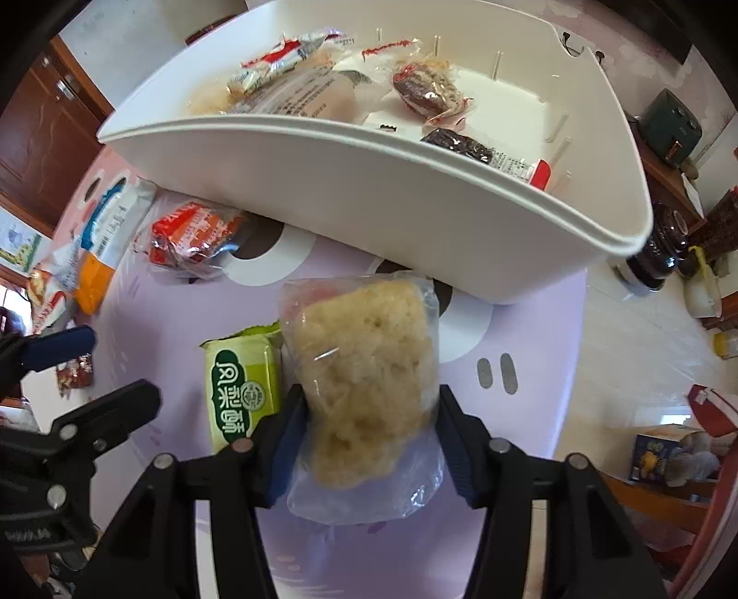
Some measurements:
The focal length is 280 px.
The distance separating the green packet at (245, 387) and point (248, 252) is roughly 0.080 m.
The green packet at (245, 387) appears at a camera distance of 0.114 m.
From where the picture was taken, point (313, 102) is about 0.123 m away.
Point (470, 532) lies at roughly 0.105 m from the camera.
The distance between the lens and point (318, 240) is 0.149 m.
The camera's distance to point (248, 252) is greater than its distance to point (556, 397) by 0.034 m.
